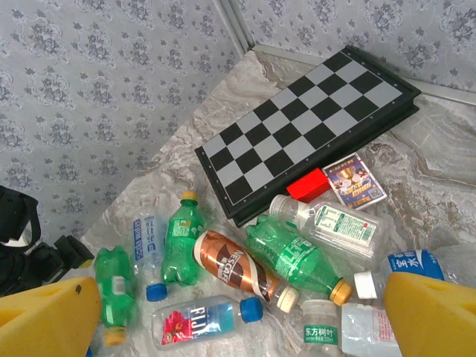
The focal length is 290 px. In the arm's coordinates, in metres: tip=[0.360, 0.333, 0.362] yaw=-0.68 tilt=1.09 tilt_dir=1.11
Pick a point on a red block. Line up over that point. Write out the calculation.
Red block: pixel (311, 185)
Where the gripper would land: (344, 350)
Error right in the image ≈ -0.006 m
Error up in the image ≈ 0.223 m
Image right, in the arm's axes = (cos(yaw), sin(yaw)) = (cos(-0.68), sin(-0.68)) = (0.778, -0.629)
Image up, in the arm's axes = (-sin(yaw), cos(yaw)) = (0.629, 0.778)
Move = error right · image right + error up · image up = -0.006 · (0.778, -0.629) + 0.223 · (0.629, 0.778) = (0.136, 0.177) m
Goal = tip + move = (0.360, 0.333) + (0.136, 0.177) = (0.496, 0.510) m
Distance to move = √(0.136² + 0.177²) = 0.223 m
Already lined up (within 0.02 m)? 0.223 ≥ 0.02, so no
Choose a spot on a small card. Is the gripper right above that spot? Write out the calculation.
Small card: pixel (358, 190)
Where the gripper would land: (344, 350)
Error right in the image ≈ 0.059 m
Error up in the image ≈ 0.205 m
Image right, in the arm's axes = (cos(yaw), sin(yaw)) = (cos(-0.68), sin(-0.68)) = (0.778, -0.629)
Image up, in the arm's axes = (-sin(yaw), cos(yaw)) = (0.629, 0.778)
Move = error right · image right + error up · image up = 0.059 · (0.778, -0.629) + 0.205 · (0.629, 0.778) = (0.175, 0.122) m
Goal = tip + move = (0.360, 0.333) + (0.175, 0.122) = (0.535, 0.455) m
Distance to move = √(0.175² + 0.122²) = 0.213 m
Lined up (within 0.02 m)? 0.213 ≥ 0.02, so no
